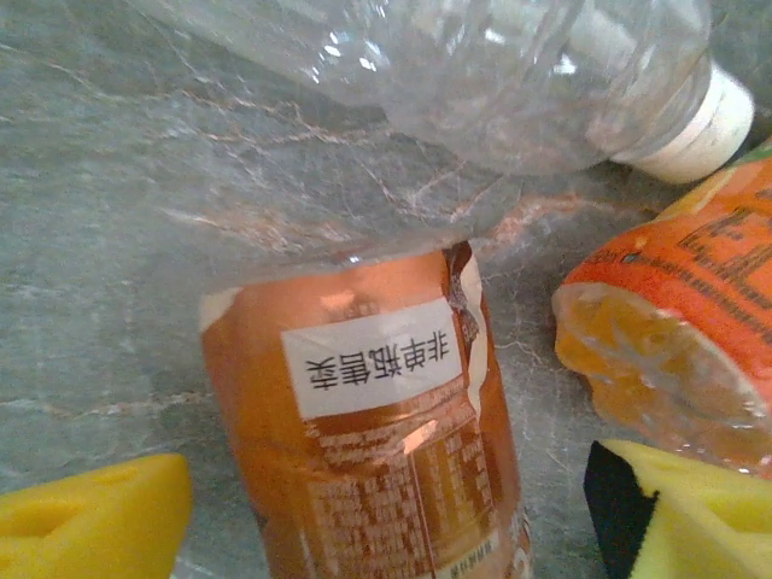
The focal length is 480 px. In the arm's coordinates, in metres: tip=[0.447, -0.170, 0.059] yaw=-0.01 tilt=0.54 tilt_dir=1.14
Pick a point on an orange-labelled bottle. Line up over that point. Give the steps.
Orange-labelled bottle: pixel (676, 351)
Where the gripper would land: (386, 466)
Error right in the image ≈ 0.060 m
Error up in the image ≈ 0.021 m
Image right, in the arm's axes = (cos(yaw), sin(yaw)) = (cos(-0.01), sin(-0.01)) = (1.000, -0.010)
Image up, in the arm's axes = (-sin(yaw), cos(yaw)) = (0.010, 1.000)
Move = error right * image right + error up * image up = 0.060 * (1.000, -0.010) + 0.021 * (0.010, 1.000) = (0.060, 0.020) m
Target = tip + move = (0.447, -0.170) + (0.060, 0.020) = (0.507, -0.150) m
Distance to move = sqrt(0.060^2 + 0.020^2) = 0.063 m
Lined up before the move (within 0.02 m)? 0.063 >= 0.02, so no
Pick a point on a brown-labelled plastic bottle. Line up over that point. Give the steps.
Brown-labelled plastic bottle: pixel (375, 446)
Where the gripper would land: (386, 466)
Error right in the image ≈ -0.006 m
Error up in the image ≈ 0.010 m
Image right, in the arm's axes = (cos(yaw), sin(yaw)) = (cos(-0.01), sin(-0.01)) = (1.000, -0.010)
Image up, in the arm's axes = (-sin(yaw), cos(yaw)) = (0.010, 1.000)
Move = error right * image right + error up * image up = -0.006 * (1.000, -0.010) + 0.010 * (0.010, 1.000) = (-0.006, 0.010) m
Target = tip + move = (0.447, -0.170) + (-0.006, 0.010) = (0.441, -0.160) m
Distance to move = sqrt((-0.006)^2 + 0.010^2) = 0.012 m
Lined up before the move (within 0.02 m)? 0.012 < 0.02, so yes
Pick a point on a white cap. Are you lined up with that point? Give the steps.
White cap: pixel (702, 130)
Where the gripper would land: (386, 466)
Error right in the image ≈ 0.084 m
Error up in the image ≈ 0.074 m
Image right, in the arm's axes = (cos(yaw), sin(yaw)) = (cos(-0.01), sin(-0.01)) = (1.000, -0.010)
Image up, in the arm's axes = (-sin(yaw), cos(yaw)) = (0.010, 1.000)
Move = error right * image right + error up * image up = 0.084 * (1.000, -0.010) + 0.074 * (0.010, 1.000) = (0.085, 0.073) m
Target = tip + move = (0.447, -0.170) + (0.085, 0.073) = (0.532, -0.097) m
Distance to move = sqrt(0.085^2 + 0.073^2) = 0.112 m
Lined up (within 0.02 m)? 0.112 >= 0.02, so no
